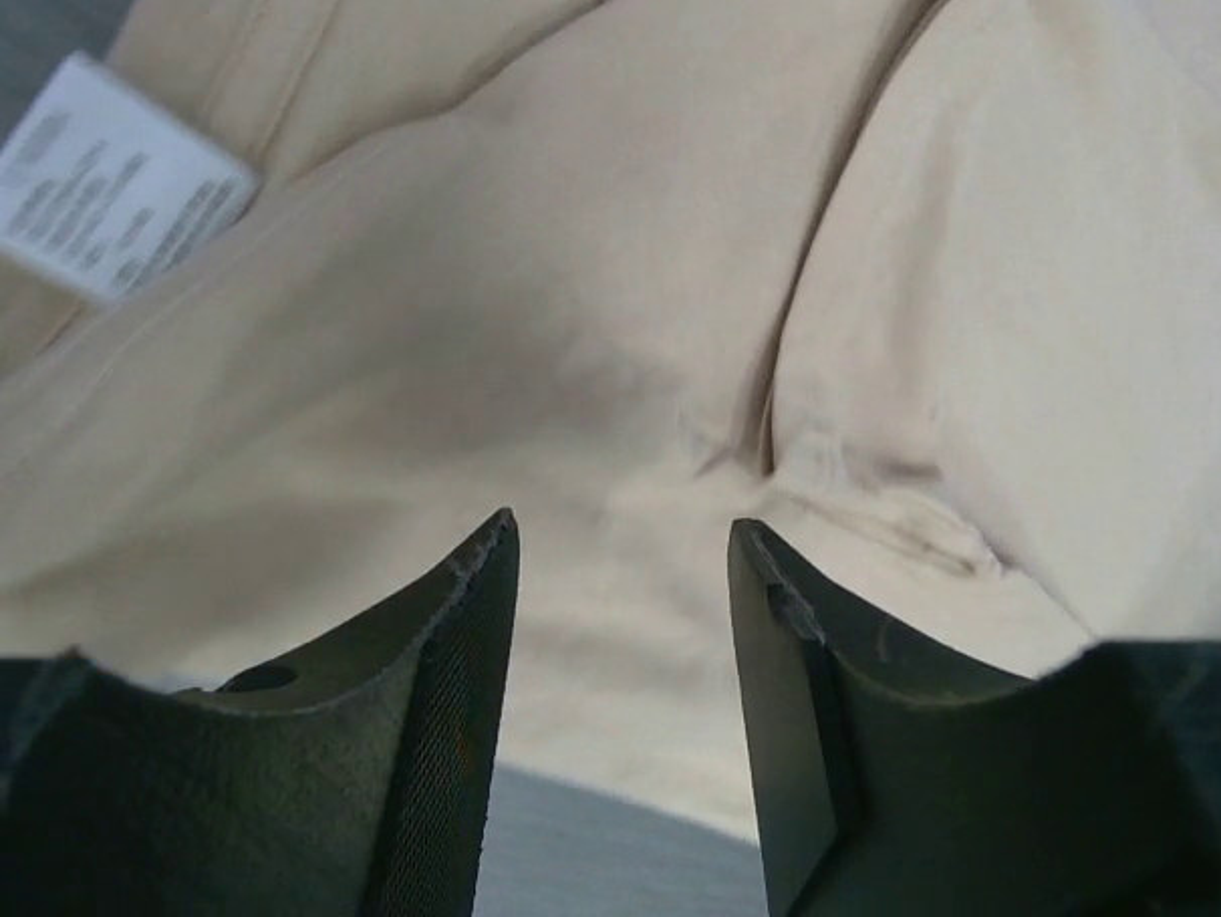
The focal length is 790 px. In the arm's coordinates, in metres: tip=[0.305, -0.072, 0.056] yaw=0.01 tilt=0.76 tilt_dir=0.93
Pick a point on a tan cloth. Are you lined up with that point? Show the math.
Tan cloth: pixel (611, 287)
Spot straight below the gripper: (540, 469)
Gap right in the picture ≈ 0.017 m
Gap up in the picture ≈ 0.041 m
Picture right, in the arm's axes = (cos(yaw), sin(yaw)) = (cos(0.01), sin(0.01)) = (1.000, 0.010)
Picture up, in the arm's axes = (-sin(yaw), cos(yaw)) = (-0.010, 1.000)
Move = gap right × picture right + gap up × picture up = 0.017 × (1.000, 0.010) + 0.041 × (-0.010, 1.000) = (0.017, 0.041) m
Goal = tip + move = (0.305, -0.072) + (0.017, 0.041) = (0.322, -0.031) m
Distance to move = √(0.017² + 0.041²) = 0.044 m
Lined up (within 0.02 m)? 0.044 ≥ 0.02, so no
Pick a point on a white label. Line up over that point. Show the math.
White label: pixel (113, 190)
Spot straight below the gripper: (540, 469)
Gap right in the picture ≈ -0.074 m
Gap up in the picture ≈ 0.062 m
Picture right, in the arm's axes = (cos(yaw), sin(yaw)) = (cos(0.01), sin(0.01)) = (1.000, 0.010)
Picture up, in the arm's axes = (-sin(yaw), cos(yaw)) = (-0.010, 1.000)
Move = gap right × picture right + gap up × picture up = -0.074 × (1.000, 0.010) + 0.062 × (-0.010, 1.000) = (-0.075, 0.061) m
Goal = tip + move = (0.305, -0.072) + (-0.075, 0.061) = (0.230, -0.011) m
Distance to move = √((-0.075)² + 0.061²) = 0.097 m
Already lined up (within 0.02 m)? 0.097 ≥ 0.02, so no
